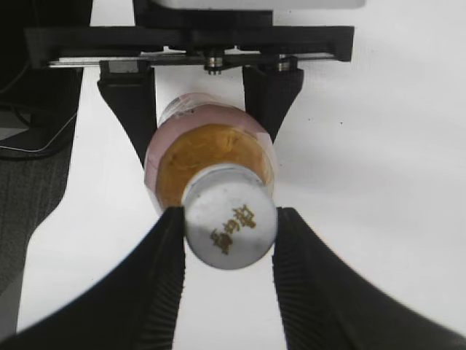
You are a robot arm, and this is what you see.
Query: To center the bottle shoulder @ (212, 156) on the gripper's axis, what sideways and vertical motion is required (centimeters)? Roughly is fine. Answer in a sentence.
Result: For the TCP to aim directly at the bottle shoulder @ (212, 156), the required in-plane correction is 1 centimeter left and 2 centimeters up.
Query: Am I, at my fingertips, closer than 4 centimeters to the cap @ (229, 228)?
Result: yep
